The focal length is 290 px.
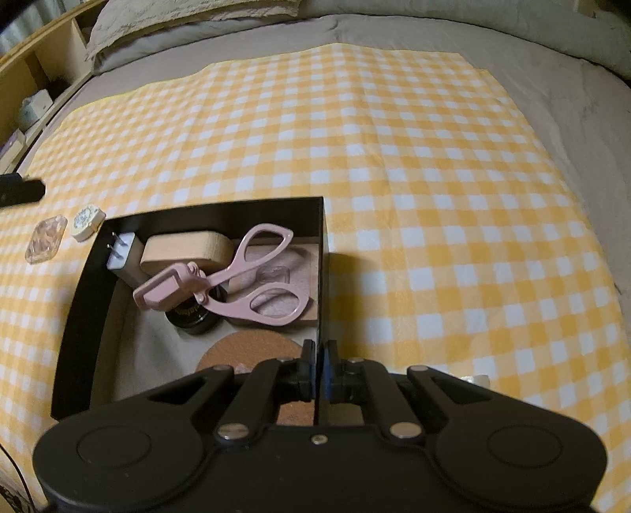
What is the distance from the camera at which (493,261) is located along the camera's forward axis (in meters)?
0.226

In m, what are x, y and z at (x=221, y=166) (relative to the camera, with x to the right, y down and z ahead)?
(-0.117, -0.123, 0.309)

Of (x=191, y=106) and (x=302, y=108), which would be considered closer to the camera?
(x=302, y=108)

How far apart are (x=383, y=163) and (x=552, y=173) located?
0.225 m

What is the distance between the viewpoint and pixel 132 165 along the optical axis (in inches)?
13.58

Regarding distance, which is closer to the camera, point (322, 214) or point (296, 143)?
point (322, 214)

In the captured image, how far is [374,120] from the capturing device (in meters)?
0.326

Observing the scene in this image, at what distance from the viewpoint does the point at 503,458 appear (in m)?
0.041

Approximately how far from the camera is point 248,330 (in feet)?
0.692

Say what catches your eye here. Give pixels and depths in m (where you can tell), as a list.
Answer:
- black box (320, 237)
- pinkish tray (304, 276): 0.217 m
- clear pink-tinted case (47, 243)
- beige case (183, 251): 0.212 m
- cork coaster (247, 349): 0.204 m
- white plug (120, 253): 0.209 m

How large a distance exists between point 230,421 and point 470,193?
290 millimetres

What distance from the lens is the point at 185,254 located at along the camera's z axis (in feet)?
0.692

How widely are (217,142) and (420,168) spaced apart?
251 millimetres

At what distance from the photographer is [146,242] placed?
22.3cm

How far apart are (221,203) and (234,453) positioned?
180mm

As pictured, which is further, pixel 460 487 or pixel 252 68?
pixel 252 68

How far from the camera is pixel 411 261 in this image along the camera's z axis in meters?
0.234

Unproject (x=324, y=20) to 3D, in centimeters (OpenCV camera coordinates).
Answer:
(0.3, -67.3, 56.6)
